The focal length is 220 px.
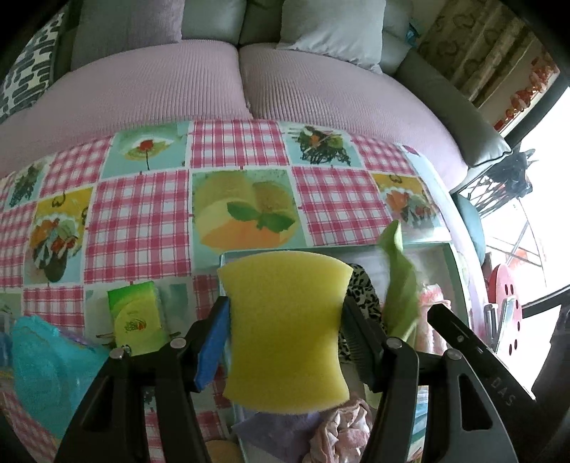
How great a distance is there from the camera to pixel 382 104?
1.446 feet

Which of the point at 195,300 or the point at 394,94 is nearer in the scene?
the point at 195,300

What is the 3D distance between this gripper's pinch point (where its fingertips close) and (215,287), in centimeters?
8.3

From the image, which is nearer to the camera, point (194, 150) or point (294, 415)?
point (294, 415)

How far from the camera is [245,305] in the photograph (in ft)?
0.36

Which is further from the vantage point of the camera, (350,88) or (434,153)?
(434,153)

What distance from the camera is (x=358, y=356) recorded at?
3.25 inches

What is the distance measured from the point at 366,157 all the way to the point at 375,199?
0.280 feet

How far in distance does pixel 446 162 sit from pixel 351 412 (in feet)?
2.35

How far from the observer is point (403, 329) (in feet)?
0.52

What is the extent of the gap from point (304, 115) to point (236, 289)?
0.35m

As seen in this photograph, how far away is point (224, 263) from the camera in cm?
16.9

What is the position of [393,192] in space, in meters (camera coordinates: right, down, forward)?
(0.163, -0.079, 0.293)

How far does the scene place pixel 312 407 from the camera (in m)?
0.08

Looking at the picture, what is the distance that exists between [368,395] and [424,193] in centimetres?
32.4

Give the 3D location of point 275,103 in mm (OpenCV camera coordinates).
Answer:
(-17, -263, 347)

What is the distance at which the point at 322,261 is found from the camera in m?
0.12

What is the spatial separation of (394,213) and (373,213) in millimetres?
39

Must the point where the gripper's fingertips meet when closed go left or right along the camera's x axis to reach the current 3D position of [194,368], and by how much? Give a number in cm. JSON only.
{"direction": "left", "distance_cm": 3.3}

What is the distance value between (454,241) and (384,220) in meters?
0.16

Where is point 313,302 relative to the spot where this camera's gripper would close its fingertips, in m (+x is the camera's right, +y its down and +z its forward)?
(0.015, -0.006, -0.025)

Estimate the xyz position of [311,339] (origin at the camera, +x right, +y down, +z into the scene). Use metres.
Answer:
(0.013, 0.046, 0.099)

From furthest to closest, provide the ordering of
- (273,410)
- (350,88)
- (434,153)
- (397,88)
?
(397,88)
(434,153)
(350,88)
(273,410)

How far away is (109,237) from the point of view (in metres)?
0.17

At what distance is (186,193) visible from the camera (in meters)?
0.21

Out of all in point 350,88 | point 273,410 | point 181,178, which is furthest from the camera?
point 350,88

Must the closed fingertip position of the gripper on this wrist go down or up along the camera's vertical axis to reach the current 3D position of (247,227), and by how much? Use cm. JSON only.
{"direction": "up", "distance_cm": 5.2}
